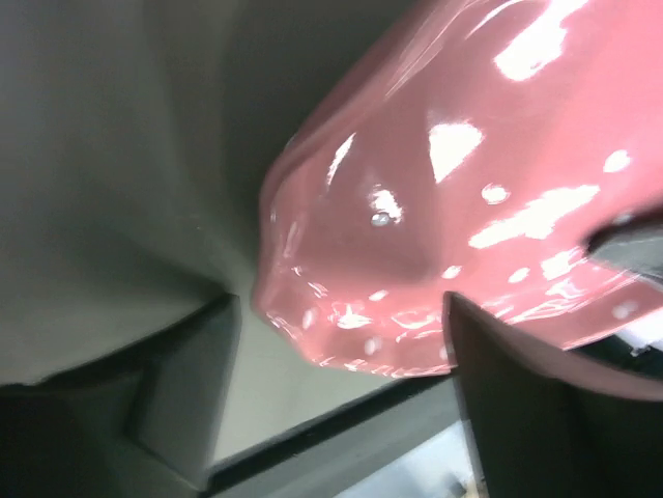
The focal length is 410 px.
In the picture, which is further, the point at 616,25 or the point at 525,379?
the point at 616,25

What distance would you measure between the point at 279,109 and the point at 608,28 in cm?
9.3

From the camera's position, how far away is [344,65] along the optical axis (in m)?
0.13

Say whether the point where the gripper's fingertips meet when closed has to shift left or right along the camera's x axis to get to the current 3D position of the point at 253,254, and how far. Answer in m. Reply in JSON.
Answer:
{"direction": "left", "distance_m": 0.033}

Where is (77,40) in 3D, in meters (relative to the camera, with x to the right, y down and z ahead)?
(-0.058, -0.046, 0.089)

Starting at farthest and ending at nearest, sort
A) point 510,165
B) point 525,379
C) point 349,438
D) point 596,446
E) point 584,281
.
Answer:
point 349,438 > point 584,281 > point 510,165 > point 525,379 > point 596,446

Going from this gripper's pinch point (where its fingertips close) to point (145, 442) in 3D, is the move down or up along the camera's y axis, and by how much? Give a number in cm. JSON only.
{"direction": "down", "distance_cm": 1.8}

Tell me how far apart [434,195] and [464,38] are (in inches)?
1.80

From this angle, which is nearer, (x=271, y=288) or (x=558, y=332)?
(x=271, y=288)

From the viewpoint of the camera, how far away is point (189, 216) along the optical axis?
129 millimetres

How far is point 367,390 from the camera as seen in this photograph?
0.933ft

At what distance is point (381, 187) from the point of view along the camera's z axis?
0.409ft

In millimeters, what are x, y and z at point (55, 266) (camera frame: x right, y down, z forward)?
(-80, 5, 114)

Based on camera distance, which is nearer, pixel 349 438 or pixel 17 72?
pixel 17 72

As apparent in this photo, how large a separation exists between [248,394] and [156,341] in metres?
0.12

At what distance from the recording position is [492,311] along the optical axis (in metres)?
0.18

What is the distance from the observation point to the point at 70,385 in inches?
2.63

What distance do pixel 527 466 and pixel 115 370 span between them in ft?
0.27

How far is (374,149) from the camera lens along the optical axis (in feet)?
0.38

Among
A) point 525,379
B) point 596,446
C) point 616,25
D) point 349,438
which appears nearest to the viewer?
point 596,446

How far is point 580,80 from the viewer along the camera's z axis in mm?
115

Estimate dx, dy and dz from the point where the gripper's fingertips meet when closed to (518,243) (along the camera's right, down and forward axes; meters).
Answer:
(0.068, -0.022, 0.004)

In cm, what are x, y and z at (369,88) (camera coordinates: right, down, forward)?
(0.9, -4.2, 10.6)

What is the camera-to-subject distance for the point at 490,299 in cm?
17.0

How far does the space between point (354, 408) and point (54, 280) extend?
0.751 feet

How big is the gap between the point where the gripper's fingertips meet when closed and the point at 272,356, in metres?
0.07

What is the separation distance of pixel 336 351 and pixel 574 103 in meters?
0.12
